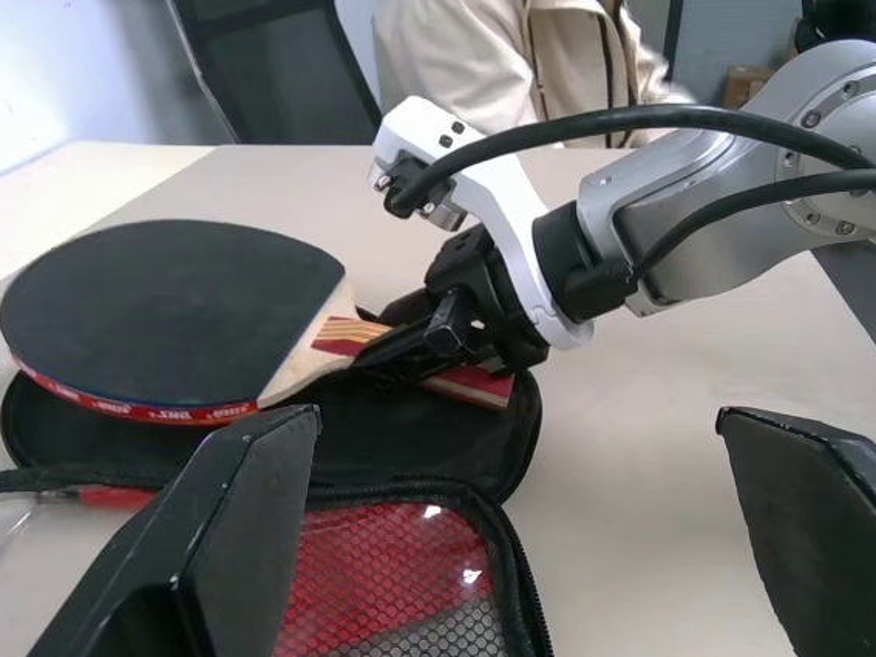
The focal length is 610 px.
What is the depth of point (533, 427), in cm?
30.0
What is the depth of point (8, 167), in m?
0.675
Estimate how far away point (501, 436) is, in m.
0.295
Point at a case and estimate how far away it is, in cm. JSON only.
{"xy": [411, 450], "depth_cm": 28.9}
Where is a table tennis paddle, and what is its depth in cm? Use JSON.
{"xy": [176, 317], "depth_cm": 30.3}
